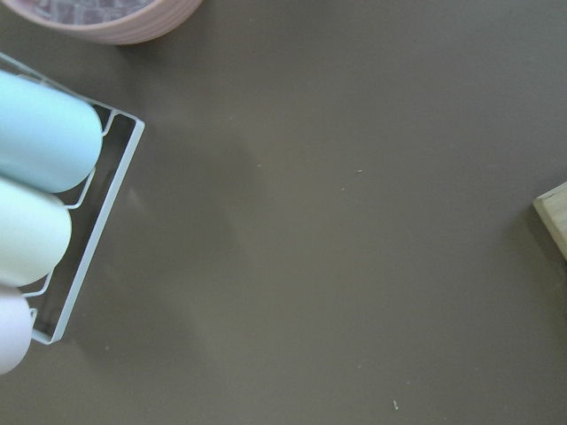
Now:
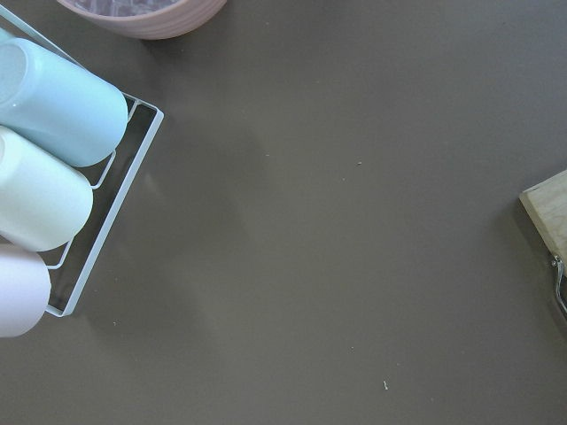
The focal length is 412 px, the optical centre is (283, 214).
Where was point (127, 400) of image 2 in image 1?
out of view
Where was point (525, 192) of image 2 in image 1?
[540, 199]
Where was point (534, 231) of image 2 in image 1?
[549, 239]
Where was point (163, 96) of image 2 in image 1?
[143, 104]
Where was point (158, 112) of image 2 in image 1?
[137, 122]
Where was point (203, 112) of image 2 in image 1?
[187, 120]
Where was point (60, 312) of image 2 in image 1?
[49, 338]
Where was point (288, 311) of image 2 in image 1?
[287, 331]
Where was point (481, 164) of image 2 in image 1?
[491, 167]
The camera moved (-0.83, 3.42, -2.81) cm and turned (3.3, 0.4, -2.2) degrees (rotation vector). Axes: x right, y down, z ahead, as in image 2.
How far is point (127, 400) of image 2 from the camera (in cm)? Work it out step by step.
Match in image 1: out of view, so can't triangulate
Depth ≈ 39.2 cm
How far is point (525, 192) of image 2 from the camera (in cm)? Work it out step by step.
Match in image 1: (540, 199)
Lens distortion: small
With the camera's turn undone = (540, 199) rotated by (-3.3, -0.4, 2.2) degrees = (536, 233)
Shift in y = 233 - 192 = 41 px
Pixels from centre = 233 - 214 = 19 px
Depth = (focal length · move down - pixels from centre · move ahead) / shift = (412 · 3.42 - 19 · (-2.81)) / 41 = (1409.04 - (-53.39)) / 41 = 1462.43 / 41 = 35.7 cm
